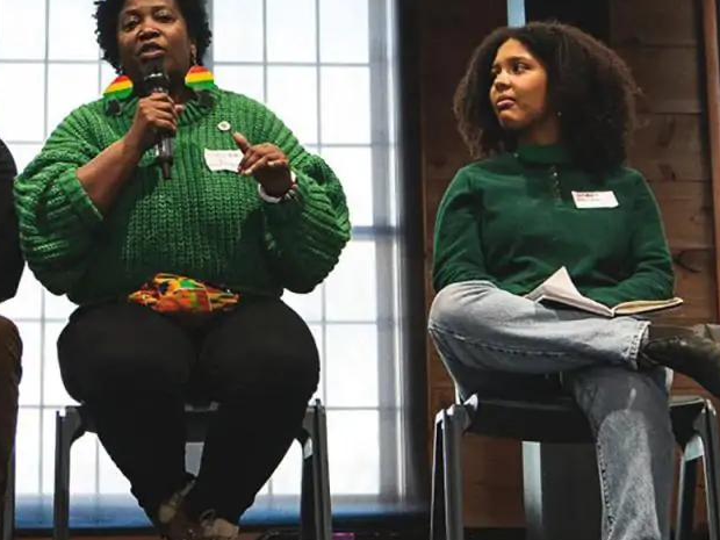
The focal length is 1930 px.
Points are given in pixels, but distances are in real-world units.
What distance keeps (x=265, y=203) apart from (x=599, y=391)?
52 cm

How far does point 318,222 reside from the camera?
8.68ft

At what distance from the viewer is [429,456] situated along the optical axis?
15.9 ft

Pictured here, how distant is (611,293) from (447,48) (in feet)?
8.37

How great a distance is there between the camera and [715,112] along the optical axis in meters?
5.09

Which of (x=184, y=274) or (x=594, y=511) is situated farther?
(x=594, y=511)

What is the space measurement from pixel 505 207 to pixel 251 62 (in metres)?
2.53

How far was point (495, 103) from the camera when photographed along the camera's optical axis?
279 centimetres

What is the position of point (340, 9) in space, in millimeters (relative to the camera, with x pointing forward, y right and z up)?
(5163, -54, 698)

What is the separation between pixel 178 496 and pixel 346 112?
2683 millimetres

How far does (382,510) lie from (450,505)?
2295 millimetres

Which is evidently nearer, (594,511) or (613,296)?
(613,296)

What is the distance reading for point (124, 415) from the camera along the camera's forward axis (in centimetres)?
248

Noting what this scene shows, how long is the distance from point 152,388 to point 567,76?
774 mm

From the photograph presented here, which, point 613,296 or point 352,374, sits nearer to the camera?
point 613,296

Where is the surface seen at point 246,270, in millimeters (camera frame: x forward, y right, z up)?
(2631, -156, 0)

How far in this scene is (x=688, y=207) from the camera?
16.6ft

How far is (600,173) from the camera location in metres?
2.77

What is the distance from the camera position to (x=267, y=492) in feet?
16.2

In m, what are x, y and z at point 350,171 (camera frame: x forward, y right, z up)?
(5.05, -0.03, 0.26)

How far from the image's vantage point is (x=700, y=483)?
477 centimetres
